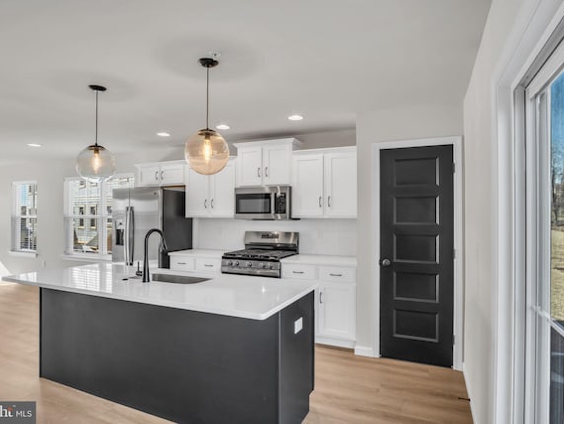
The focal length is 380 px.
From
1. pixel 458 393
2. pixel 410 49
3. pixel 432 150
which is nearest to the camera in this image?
pixel 410 49

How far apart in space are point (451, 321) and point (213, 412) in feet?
7.37

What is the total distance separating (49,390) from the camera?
2.97 m

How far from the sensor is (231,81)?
9.77ft

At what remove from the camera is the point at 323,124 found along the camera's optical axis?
14.1 feet

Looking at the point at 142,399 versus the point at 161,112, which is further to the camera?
the point at 161,112

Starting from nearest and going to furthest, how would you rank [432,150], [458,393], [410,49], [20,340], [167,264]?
[410,49] → [458,393] → [432,150] → [20,340] → [167,264]

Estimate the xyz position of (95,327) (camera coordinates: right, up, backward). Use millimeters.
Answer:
(-1385, -855, -2865)

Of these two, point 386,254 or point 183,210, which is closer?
point 386,254

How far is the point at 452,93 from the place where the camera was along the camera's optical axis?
10.5ft

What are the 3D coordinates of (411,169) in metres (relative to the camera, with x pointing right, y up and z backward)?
(1.22, 0.40, -3.61)

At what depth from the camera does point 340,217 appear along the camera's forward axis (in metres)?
4.26

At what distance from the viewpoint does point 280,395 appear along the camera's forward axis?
7.37 ft

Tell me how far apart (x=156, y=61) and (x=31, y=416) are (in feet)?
8.35

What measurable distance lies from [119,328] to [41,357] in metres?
1.02

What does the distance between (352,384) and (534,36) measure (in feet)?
9.01

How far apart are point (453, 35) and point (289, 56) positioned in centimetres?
98

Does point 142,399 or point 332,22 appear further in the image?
point 142,399

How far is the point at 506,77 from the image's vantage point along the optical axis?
1.64 meters

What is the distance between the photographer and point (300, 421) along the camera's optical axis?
101 inches

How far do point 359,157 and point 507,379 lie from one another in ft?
8.13

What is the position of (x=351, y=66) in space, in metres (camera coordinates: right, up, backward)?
(0.48, 1.01, -2.66)

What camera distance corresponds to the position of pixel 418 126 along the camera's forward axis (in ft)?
11.6
